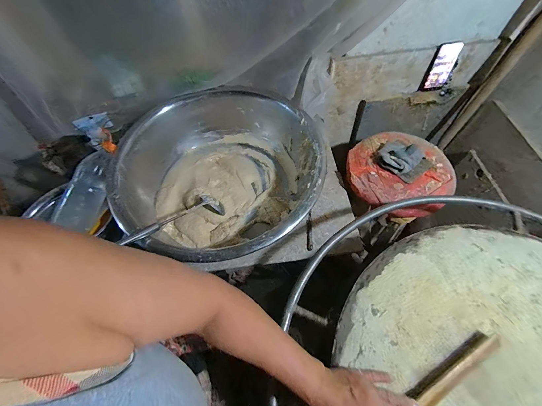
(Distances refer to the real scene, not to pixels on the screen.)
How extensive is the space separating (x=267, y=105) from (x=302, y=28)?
238 mm

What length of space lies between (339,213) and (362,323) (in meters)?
0.400

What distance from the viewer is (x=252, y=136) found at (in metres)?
0.969

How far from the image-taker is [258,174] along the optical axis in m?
0.915

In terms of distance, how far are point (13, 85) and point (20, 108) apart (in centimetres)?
9.4

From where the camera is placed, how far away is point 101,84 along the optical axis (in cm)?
90.5

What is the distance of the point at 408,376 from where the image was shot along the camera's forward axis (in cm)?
43.1

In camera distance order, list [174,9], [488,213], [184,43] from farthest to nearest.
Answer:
[488,213] → [184,43] → [174,9]

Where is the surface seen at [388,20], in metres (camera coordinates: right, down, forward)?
(0.351, -0.548, 0.779)

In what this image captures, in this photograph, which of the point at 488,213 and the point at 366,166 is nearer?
the point at 366,166

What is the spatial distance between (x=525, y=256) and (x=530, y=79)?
0.666 meters

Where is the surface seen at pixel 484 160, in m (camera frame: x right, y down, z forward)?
(0.815, -0.162, 0.994)

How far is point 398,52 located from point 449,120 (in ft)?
1.346

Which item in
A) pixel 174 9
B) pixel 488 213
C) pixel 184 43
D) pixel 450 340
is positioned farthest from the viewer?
pixel 488 213

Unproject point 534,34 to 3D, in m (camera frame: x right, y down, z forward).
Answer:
(0.784, -0.502, 0.774)

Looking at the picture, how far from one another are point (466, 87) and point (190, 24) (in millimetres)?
993

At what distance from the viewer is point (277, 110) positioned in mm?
867

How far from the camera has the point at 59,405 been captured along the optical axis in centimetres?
15.2

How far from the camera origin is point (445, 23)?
2.594 feet

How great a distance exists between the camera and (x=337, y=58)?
0.840 meters

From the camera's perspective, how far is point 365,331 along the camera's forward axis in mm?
467

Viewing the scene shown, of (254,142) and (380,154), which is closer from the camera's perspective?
(380,154)

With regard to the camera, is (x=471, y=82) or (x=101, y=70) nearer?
(x=101, y=70)
